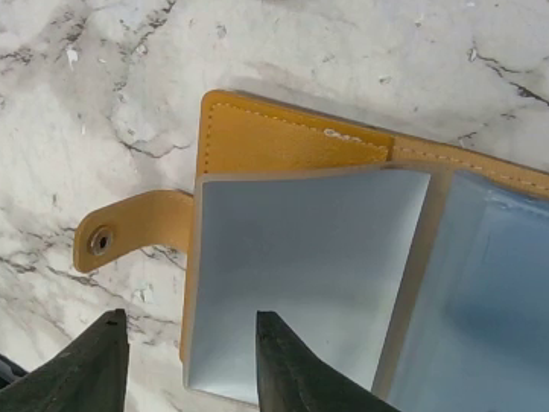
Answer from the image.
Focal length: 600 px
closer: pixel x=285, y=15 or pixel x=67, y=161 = pixel x=285, y=15
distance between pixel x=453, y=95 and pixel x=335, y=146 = 3 centimeters
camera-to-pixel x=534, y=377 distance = 15 centimeters
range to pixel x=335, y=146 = 16 centimeters
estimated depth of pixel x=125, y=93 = 21 centimeters
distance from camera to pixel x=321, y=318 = 18 centimeters
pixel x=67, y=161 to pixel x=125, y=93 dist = 5 centimeters
